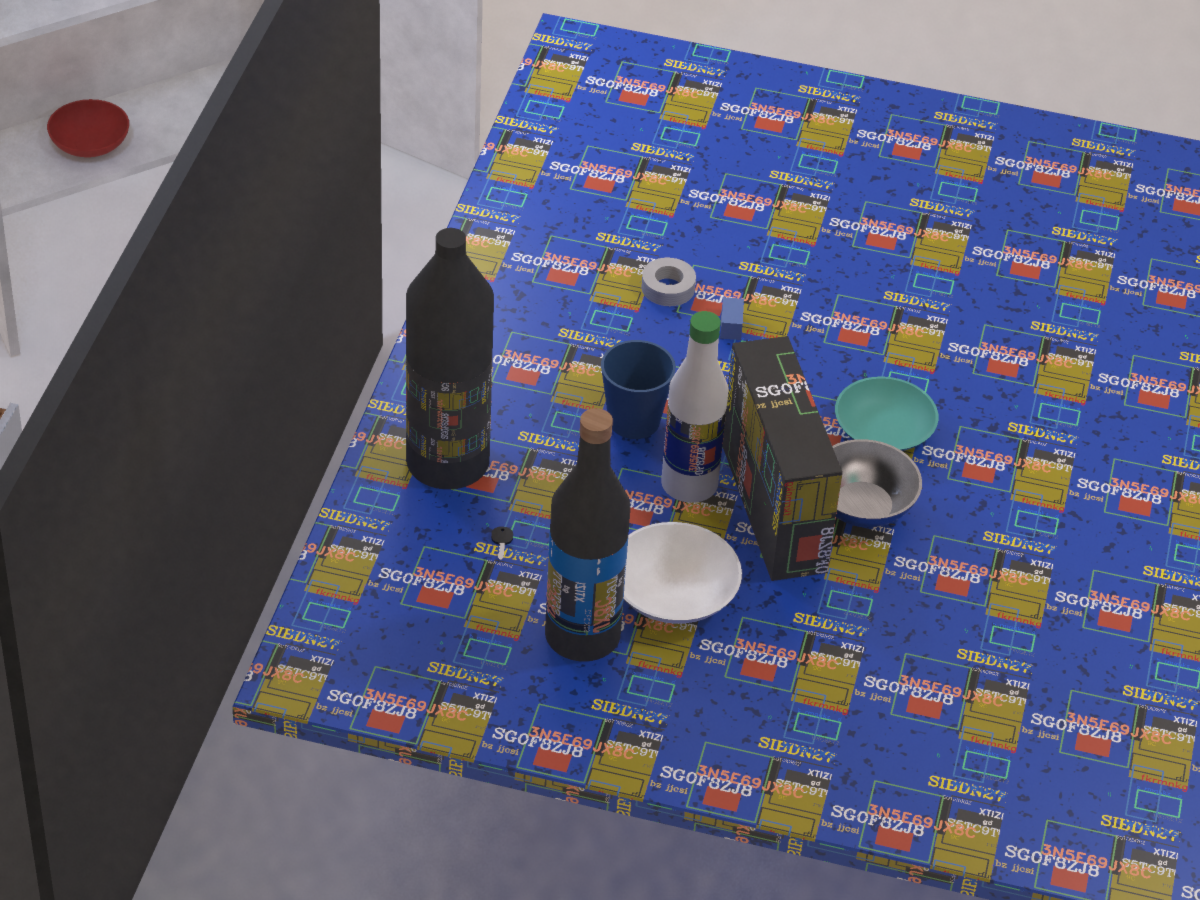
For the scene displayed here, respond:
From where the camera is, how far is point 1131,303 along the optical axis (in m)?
3.32

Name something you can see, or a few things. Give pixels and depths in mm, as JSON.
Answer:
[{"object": "bowl", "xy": [887, 412], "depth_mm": 3171}, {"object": "box", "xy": [781, 458], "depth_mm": 2910}]

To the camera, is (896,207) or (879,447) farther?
(896,207)

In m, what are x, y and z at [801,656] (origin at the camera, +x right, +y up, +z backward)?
(0.201, -0.206, -2.929)

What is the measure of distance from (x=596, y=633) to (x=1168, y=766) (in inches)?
22.45

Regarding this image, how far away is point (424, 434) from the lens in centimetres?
301.8

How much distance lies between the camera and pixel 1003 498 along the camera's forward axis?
3.10m

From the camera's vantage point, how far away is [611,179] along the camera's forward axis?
3.43 metres

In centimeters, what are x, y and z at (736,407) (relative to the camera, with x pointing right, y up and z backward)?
(14.1, 4.4, -304.4)

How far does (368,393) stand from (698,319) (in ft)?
3.99

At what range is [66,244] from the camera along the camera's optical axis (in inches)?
167.50

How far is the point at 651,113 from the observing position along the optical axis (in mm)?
3515

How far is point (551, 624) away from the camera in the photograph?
9.509 feet

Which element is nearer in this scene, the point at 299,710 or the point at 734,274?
the point at 299,710

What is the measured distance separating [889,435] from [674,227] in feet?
1.31

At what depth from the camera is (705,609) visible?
2957mm

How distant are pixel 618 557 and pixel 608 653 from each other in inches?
5.45

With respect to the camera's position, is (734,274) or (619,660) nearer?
(619,660)
